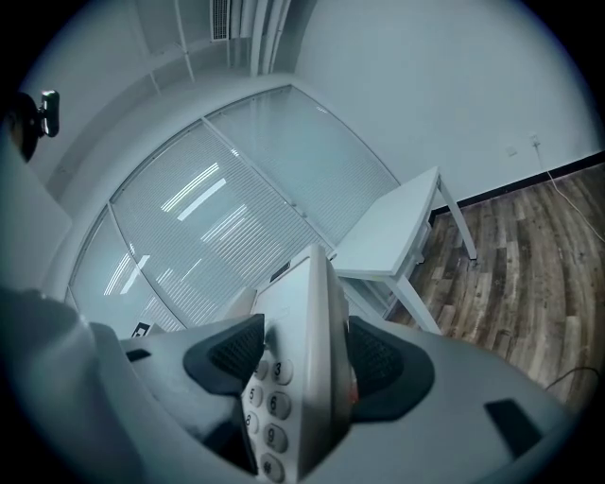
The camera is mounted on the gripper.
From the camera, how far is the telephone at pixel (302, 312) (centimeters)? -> ~8.4 cm
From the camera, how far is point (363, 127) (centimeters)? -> ~114.1 cm
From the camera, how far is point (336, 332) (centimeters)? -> ~7.7 cm
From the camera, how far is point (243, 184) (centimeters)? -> ~91.0 cm
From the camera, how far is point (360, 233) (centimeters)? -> ~82.8 cm
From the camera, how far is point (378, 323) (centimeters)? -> ~6.9 cm
